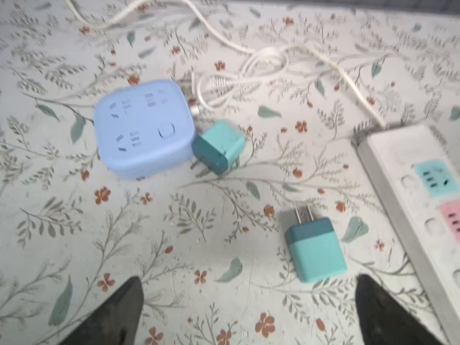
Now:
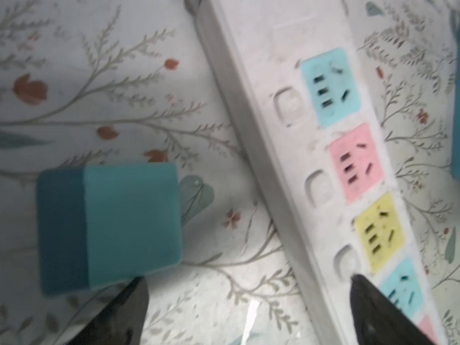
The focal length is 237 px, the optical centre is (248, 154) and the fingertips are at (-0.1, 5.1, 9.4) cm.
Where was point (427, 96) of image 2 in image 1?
out of view
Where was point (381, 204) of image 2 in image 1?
out of view
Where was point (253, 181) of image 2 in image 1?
[391, 226]
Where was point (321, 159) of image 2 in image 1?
[433, 213]
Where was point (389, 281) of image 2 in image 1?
out of view
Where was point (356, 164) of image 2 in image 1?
out of view
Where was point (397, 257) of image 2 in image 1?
out of view
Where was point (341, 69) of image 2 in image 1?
[441, 169]
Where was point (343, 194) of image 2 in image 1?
[453, 236]
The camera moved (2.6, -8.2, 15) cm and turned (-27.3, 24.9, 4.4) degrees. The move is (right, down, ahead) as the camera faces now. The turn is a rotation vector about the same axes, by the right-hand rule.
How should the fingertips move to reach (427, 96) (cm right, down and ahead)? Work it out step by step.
Match in image 1: out of view, so can't triangulate
Estimated depth ≈ 21.8 cm
Right of the camera ≈ 16.5 cm
Down from the camera ≈ -5.0 cm
Offset = (right, down, depth) - fingertips = (16.5, -5.0, 21.8) - (-0.1, 5.1, 9.4) = (16.6, -10.1, 12.4) cm
Would closing now pinch that exact spot? no
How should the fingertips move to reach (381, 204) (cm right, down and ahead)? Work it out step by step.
Match in image 1: out of view, so can't triangulate
Estimated depth ≈ 14.1 cm
Right of the camera ≈ 7.9 cm
Down from the camera ≈ 2.8 cm
Offset = (right, down, depth) - fingertips = (7.9, 2.8, 14.1) - (-0.1, 5.1, 9.4) = (8.0, -2.3, 4.7) cm
Would closing now pinch that exact spot? no
